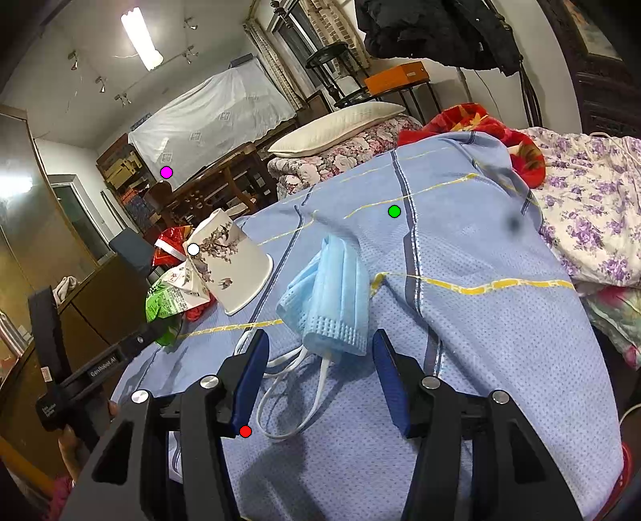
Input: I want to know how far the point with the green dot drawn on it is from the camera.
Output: 227 mm.
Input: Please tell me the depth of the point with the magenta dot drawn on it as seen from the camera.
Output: 2404 mm.
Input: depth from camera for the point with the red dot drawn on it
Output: 117 mm.
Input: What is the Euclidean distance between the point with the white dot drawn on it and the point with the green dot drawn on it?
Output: 191 mm.
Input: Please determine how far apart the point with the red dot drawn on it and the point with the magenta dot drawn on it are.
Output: 3236 mm.
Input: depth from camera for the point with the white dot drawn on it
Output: 196 mm.
